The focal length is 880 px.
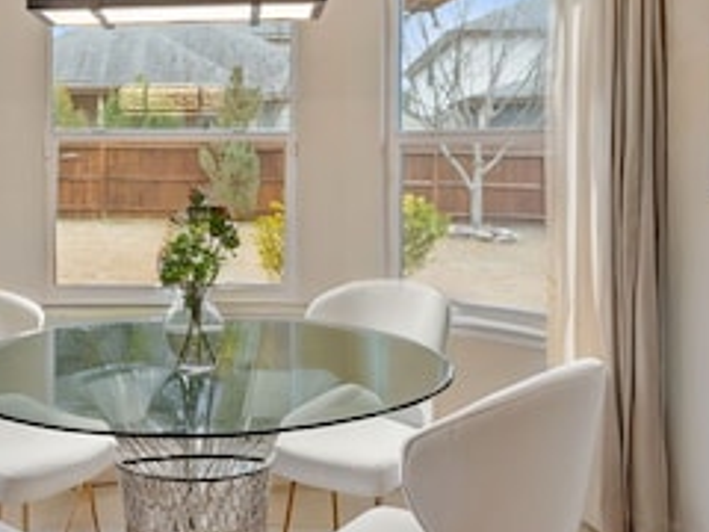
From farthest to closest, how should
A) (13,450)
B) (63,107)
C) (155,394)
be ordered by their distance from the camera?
(63,107) > (13,450) > (155,394)

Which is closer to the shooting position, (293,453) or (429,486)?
(429,486)

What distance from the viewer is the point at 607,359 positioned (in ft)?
9.99

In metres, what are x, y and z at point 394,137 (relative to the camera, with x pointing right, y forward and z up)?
(0.15, 3.66, 0.55)

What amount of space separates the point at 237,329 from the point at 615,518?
141cm

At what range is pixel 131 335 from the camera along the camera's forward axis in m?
2.52

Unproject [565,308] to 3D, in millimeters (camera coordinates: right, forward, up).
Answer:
(695, 3154, -125)

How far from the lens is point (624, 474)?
308 centimetres

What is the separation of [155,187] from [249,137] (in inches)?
18.1

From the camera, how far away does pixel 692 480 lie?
303 centimetres

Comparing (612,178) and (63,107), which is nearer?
(612,178)

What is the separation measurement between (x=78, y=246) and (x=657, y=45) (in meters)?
2.35

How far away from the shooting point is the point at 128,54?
3.57 meters

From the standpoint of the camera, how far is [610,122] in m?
2.97

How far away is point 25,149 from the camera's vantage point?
3.52 meters

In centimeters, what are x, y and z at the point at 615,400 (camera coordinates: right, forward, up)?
(82, 305, -41)

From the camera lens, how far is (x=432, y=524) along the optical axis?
1.64 meters

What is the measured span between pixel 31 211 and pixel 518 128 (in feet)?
6.61

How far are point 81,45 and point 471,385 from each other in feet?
6.96

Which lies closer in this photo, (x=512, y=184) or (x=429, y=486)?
(x=429, y=486)

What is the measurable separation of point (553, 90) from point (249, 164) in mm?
1274

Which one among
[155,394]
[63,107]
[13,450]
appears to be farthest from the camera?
[63,107]

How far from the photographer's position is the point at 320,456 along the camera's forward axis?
253 cm
